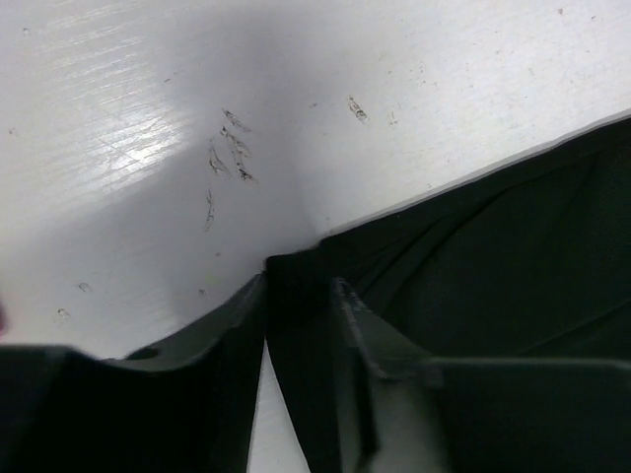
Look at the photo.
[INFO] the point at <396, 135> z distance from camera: 0.146m.
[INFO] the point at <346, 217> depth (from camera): 0.152m.
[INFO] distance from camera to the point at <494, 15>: 0.141m.
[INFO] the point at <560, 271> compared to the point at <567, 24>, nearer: The point at <567, 24>.
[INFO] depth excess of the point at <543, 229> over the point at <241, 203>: 0.033m.
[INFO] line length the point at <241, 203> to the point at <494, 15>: 0.116m.
